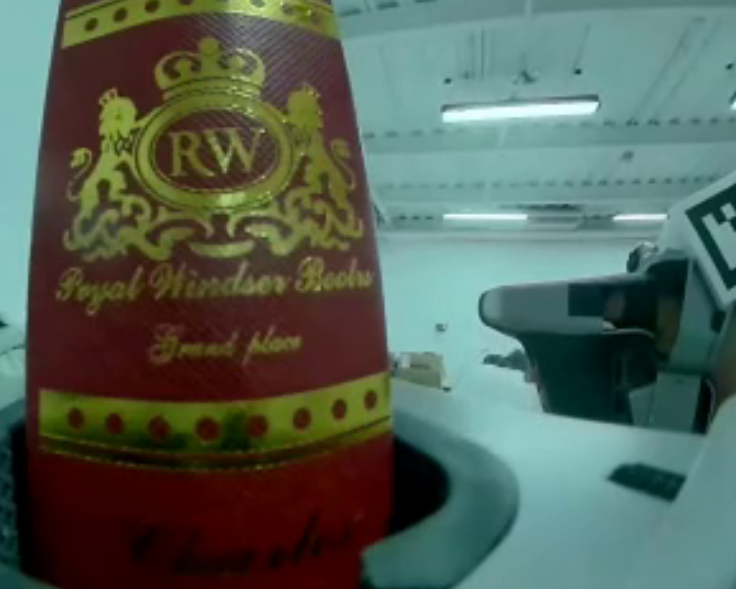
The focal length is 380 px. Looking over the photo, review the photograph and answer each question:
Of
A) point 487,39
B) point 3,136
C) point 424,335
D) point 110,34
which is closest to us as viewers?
point 110,34

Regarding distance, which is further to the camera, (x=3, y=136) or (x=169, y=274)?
(x=3, y=136)

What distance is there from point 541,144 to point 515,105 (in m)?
1.187

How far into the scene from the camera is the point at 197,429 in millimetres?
65

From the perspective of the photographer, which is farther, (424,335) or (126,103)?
(424,335)

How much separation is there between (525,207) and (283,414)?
6.295 meters

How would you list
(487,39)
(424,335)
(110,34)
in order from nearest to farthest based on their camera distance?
(110,34) < (487,39) < (424,335)

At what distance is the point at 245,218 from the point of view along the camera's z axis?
0.215 ft

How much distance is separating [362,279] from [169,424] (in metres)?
0.047

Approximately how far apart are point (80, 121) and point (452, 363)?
6779 mm

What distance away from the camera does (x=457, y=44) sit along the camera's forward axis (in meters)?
2.593

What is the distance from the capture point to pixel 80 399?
0.061 m

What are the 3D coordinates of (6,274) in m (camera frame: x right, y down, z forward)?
(-0.972, 0.008, 0.773)

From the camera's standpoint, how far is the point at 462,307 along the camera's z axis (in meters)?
6.675

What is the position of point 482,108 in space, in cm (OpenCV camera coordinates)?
(95.5, -133.9, 291.1)

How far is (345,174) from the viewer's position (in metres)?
0.080

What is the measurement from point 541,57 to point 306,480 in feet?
11.383

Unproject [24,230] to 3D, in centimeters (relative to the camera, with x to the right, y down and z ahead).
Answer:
(-95.8, -13.0, 80.7)

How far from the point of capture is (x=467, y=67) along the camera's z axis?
9.463 feet

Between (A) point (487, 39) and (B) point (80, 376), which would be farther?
(A) point (487, 39)

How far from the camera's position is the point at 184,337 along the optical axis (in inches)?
2.49

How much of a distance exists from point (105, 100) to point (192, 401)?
0.061 metres

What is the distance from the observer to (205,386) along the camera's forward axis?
6.5cm
